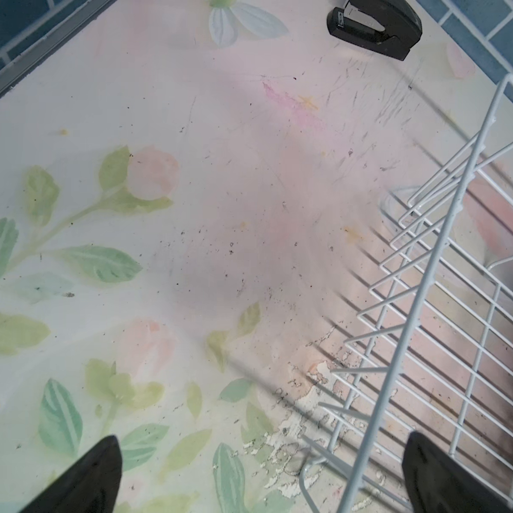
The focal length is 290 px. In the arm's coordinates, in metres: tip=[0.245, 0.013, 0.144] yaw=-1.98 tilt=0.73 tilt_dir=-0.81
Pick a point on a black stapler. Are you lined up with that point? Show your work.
Black stapler: pixel (392, 41)
Spot straight below the gripper: (198, 386)
Gap right in the image: about 0.205 m
Gap up in the image: about 0.347 m
Image right, in the arm's axes = (cos(yaw), sin(yaw)) = (cos(-1.98), sin(-1.98)) = (-0.398, -0.917)
Image up, in the arm's axes = (-sin(yaw), cos(yaw)) = (0.917, -0.398)
Move = gap right * image right + gap up * image up = 0.205 * (-0.398, -0.917) + 0.347 * (0.917, -0.398) = (0.237, -0.326) m
Target = tip + move = (0.245, 0.013) + (0.237, -0.326) = (0.482, -0.313) m
Length of the move = sqrt(0.237^2 + (-0.326)^2) = 0.403 m
Lined up (within 0.02 m)? 0.403 >= 0.02, so no
